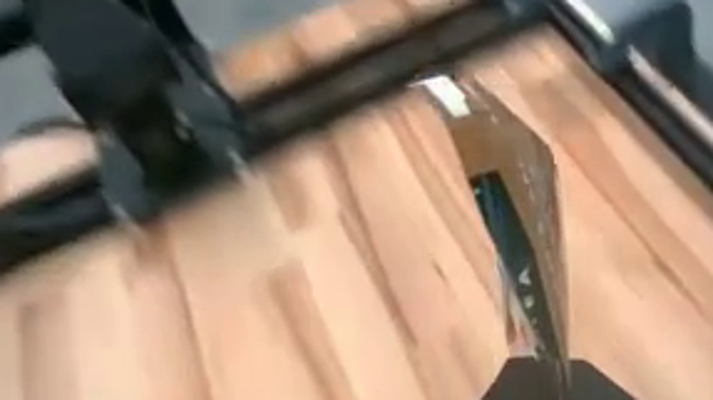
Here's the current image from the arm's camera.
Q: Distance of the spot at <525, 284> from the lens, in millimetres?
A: 104 mm.
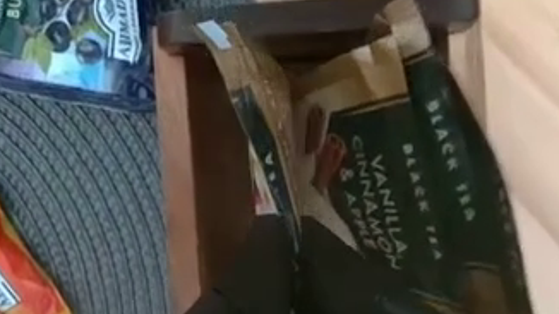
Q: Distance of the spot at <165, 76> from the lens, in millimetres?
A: 133 mm.
